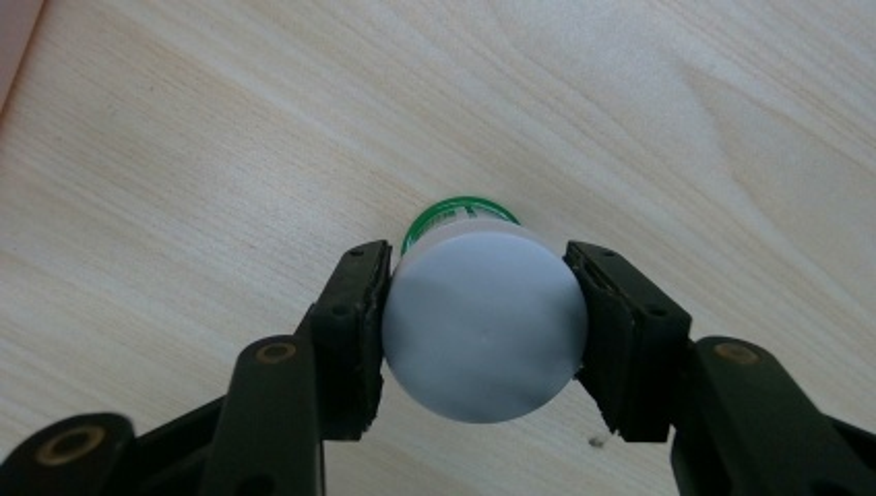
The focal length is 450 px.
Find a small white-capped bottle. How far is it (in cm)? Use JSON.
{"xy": [482, 335], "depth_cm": 8.0}
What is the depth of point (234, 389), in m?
0.059
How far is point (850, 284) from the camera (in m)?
0.142
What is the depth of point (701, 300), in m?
0.143
